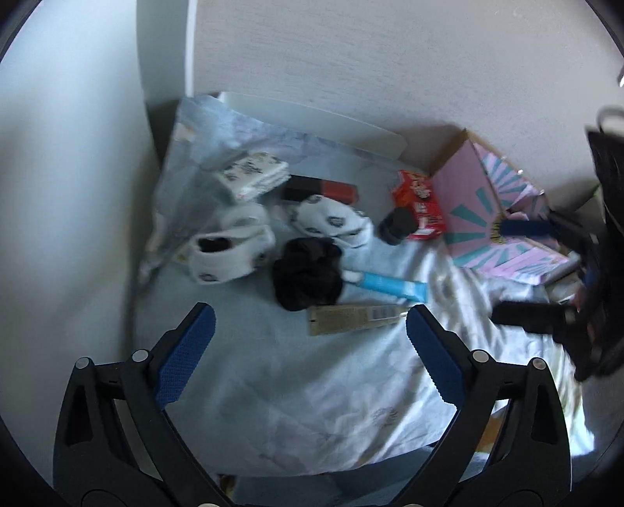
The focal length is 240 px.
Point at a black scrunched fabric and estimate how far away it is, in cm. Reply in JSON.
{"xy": [308, 273], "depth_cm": 19.2}
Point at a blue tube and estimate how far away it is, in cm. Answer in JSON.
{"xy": [390, 287], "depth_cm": 22.0}
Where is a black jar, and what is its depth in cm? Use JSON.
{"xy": [398, 226], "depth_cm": 23.8}
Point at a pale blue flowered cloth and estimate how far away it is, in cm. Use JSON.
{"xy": [273, 390], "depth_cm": 15.6}
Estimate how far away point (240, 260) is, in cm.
16.5
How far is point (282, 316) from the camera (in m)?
0.18
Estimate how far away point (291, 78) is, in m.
0.21
